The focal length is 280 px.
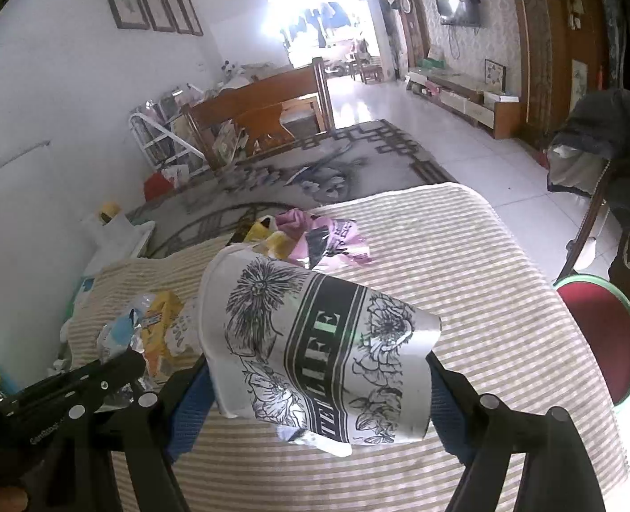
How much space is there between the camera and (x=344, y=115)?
9.849ft

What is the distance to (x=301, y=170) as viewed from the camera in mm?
563

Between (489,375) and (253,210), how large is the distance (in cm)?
45.3

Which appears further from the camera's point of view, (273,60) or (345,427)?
(273,60)

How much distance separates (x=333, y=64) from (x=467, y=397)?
567.6 centimetres

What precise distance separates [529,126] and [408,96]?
188.5 cm

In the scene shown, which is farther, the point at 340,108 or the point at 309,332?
the point at 340,108

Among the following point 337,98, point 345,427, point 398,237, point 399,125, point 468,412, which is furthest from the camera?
point 337,98

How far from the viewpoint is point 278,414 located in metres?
0.09

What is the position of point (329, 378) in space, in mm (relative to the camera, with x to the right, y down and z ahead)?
(5, 41, 85)

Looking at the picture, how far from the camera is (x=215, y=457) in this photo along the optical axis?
211mm

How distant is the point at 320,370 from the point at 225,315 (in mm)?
39

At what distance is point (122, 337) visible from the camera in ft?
0.47

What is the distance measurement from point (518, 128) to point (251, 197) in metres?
2.62

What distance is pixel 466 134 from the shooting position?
6.780 ft

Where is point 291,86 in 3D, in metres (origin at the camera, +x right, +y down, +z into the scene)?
(-0.065, -0.463, 0.644)

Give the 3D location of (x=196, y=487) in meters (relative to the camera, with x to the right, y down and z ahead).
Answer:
(-0.124, 0.234, 0.187)

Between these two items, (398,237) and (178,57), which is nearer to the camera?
(398,237)

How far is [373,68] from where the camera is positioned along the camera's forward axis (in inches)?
154.09

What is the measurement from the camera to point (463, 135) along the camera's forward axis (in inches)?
81.36

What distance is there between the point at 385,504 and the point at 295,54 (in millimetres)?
5706

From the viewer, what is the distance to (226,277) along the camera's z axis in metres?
0.10

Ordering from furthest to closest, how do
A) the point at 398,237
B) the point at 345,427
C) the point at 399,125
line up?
1. the point at 399,125
2. the point at 398,237
3. the point at 345,427
